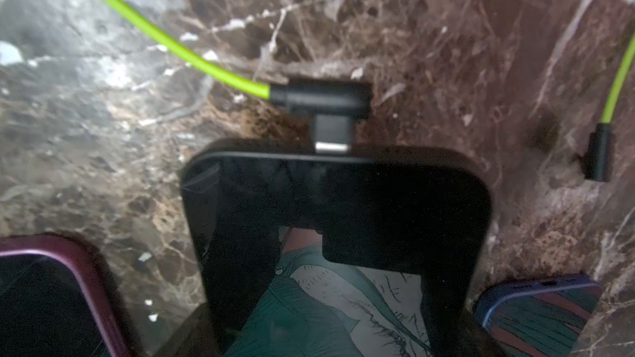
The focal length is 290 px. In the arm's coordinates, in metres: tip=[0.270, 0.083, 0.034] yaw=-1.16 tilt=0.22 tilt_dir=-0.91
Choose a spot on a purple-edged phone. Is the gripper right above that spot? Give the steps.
Purple-edged phone: at (23, 336)
Spot straight below the gripper: (315, 261)
Error right in the picture ~ -0.103 m
Error up in the picture ~ -0.010 m
Picture right, in the arm's axes = (cos(yaw), sin(yaw)) = (cos(-1.16), sin(-1.16)) = (0.399, -0.917)
Picture up, in the arm's axes = (-sin(yaw), cos(yaw)) = (0.917, 0.399)
Move = error right * picture right + error up * picture up = -0.103 * (0.399, -0.917) + (-0.010) * (0.917, 0.399) = (-0.050, 0.090) m
New position = tip + move = (0.270, 0.083) + (-0.050, 0.090) = (0.220, 0.173) m
Distance to move = sqrt((-0.050)**2 + 0.090**2) = 0.103 m
Lined up (within 0.02 m)? 0.103 >= 0.02, so no
